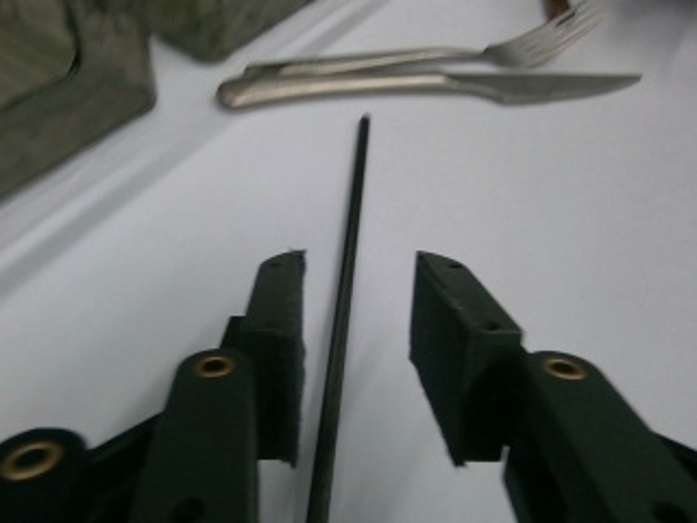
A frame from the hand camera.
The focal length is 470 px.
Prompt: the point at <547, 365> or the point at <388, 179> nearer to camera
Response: The point at <547, 365>.

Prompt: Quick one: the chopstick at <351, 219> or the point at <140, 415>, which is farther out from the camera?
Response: The chopstick at <351, 219>.

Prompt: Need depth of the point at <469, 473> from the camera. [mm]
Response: 134 mm.

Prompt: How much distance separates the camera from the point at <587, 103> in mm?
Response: 254 mm.

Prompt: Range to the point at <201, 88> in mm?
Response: 213 mm.

